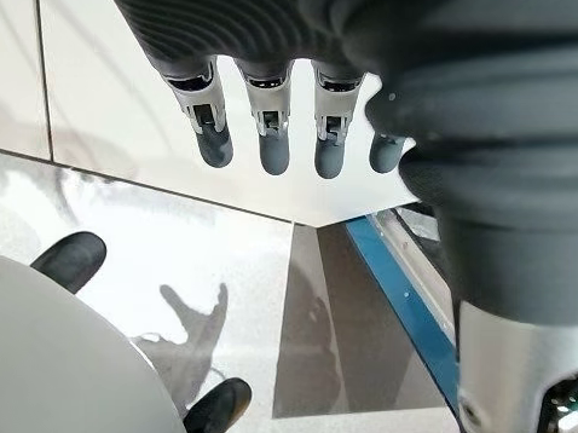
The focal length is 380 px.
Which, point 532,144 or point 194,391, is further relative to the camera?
point 194,391

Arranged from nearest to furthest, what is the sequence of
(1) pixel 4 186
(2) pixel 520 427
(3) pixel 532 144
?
1. (3) pixel 532 144
2. (2) pixel 520 427
3. (1) pixel 4 186

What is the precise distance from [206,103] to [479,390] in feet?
0.411

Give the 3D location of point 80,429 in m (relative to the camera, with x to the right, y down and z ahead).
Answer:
(-0.069, 0.071, 0.122)

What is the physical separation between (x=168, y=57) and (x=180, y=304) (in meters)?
0.549

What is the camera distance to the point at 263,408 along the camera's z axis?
2.060 feet

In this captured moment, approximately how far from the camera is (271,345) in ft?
2.149

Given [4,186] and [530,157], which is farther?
[4,186]

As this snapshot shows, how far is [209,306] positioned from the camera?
623 mm

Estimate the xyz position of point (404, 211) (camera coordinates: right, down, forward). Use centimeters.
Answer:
(15.0, -0.6, 49.5)

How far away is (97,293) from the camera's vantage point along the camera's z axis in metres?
0.558

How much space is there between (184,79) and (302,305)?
0.603 meters

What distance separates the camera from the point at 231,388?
0.604 metres

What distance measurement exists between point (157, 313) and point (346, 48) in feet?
1.938

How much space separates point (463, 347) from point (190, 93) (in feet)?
0.381

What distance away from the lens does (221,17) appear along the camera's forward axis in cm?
8.4

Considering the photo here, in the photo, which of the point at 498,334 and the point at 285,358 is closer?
the point at 498,334

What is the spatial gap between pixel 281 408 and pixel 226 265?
0.269 m

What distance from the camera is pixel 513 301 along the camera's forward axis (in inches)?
2.49

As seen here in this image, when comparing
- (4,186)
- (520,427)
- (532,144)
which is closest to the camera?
(532,144)

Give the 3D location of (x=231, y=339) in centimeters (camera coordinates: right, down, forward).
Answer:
(-9.8, 20.9, 63.0)

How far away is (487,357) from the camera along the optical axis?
7.2 centimetres

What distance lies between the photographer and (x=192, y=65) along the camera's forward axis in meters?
0.112
